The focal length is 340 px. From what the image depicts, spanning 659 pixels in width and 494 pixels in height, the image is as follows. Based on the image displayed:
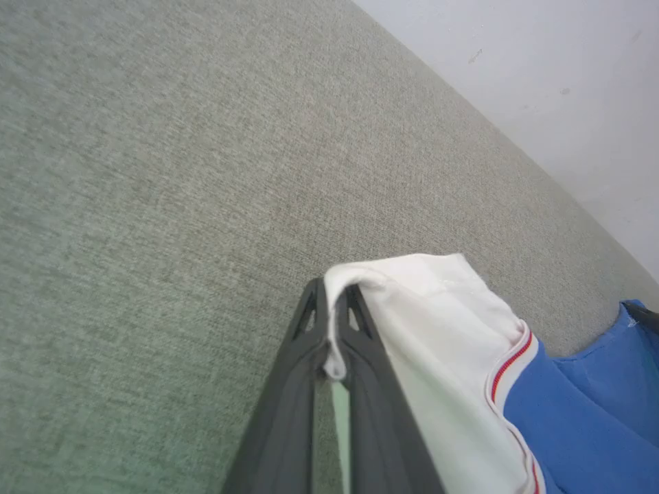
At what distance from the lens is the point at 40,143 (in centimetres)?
11.3

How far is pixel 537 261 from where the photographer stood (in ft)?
0.835

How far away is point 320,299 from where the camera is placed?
0.301ft

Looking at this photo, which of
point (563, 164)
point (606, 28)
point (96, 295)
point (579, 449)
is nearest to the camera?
point (96, 295)

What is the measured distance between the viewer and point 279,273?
0.137 metres

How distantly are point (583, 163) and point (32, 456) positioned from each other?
26.91 inches

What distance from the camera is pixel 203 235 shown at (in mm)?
128

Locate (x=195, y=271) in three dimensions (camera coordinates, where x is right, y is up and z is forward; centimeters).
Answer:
(-4.7, -0.9, 12.2)

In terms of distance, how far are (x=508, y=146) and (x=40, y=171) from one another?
0.363 meters

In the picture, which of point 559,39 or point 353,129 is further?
point 559,39

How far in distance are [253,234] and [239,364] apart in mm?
50

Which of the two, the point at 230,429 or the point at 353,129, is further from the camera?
the point at 353,129

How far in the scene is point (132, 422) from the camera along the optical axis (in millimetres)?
99

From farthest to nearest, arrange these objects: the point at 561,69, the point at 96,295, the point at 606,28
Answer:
the point at 561,69, the point at 606,28, the point at 96,295

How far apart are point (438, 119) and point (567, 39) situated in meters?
0.288

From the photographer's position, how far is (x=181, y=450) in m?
0.102

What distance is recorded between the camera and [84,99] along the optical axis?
0.126 m

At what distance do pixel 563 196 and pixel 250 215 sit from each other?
36.9cm

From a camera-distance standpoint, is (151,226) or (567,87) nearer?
(151,226)

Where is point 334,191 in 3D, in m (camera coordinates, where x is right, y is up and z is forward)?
(0.003, 0.028, 0.169)

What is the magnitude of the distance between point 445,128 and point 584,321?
19.4 cm

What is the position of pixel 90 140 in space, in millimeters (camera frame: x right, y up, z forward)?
(-84, 37, 121)

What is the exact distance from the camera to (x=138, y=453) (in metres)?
0.097
